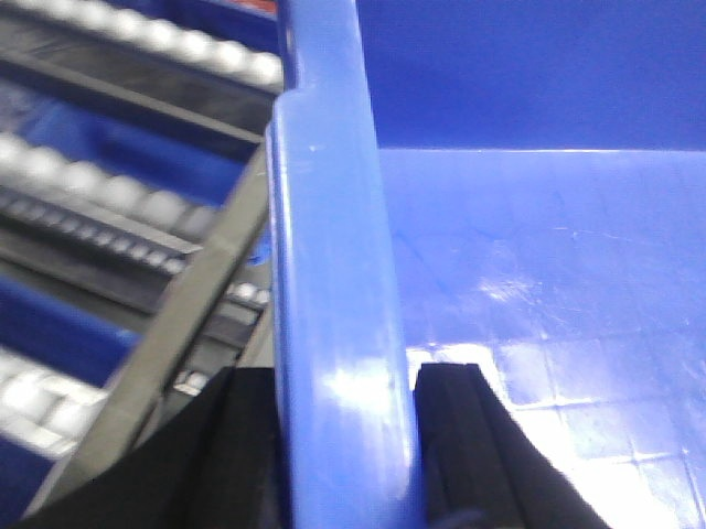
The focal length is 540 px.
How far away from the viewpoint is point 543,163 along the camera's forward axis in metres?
0.329

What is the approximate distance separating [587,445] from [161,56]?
45.9cm

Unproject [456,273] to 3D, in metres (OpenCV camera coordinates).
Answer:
(0.063, 0.018, 0.294)

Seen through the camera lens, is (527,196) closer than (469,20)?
No

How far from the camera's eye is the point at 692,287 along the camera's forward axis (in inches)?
12.20

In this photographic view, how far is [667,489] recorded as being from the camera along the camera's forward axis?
0.865ft

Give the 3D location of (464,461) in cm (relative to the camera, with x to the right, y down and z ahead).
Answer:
(1.8, 3.3, 8.1)

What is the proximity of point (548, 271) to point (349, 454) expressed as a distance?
248 millimetres

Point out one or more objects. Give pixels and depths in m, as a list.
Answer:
- empty bin floor (552, 277): 0.301 m

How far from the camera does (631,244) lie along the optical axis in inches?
12.35

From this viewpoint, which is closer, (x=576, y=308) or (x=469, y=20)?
(x=469, y=20)

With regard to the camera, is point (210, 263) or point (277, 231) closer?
point (277, 231)

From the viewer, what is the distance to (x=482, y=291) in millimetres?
291

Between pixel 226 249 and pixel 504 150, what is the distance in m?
0.199

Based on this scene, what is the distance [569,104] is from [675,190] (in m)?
0.099

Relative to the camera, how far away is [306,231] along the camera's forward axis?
0.321 feet

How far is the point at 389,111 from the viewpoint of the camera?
0.944ft

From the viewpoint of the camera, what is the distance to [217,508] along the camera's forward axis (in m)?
0.073
